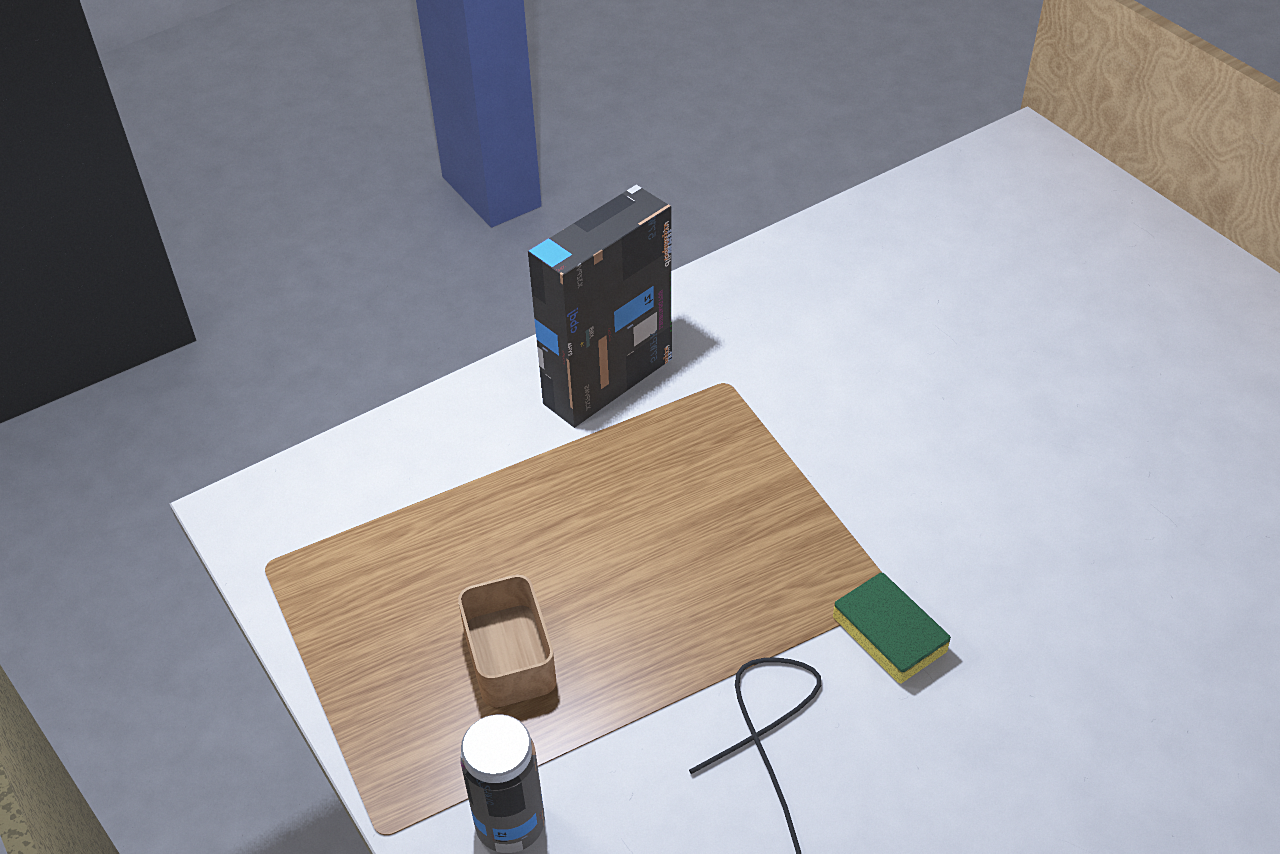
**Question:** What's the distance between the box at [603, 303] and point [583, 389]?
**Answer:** About 0.4 feet.

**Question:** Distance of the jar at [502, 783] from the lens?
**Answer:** I'd say 3.9 feet.

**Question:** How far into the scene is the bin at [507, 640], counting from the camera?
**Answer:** It's 4.7 feet away.

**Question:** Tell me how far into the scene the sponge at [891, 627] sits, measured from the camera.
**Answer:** Depth: 4.6 feet.

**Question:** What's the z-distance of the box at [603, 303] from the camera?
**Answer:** The camera is 5.1 feet from the box at [603, 303].

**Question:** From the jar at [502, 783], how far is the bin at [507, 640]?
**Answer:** Just about 0.8 feet.

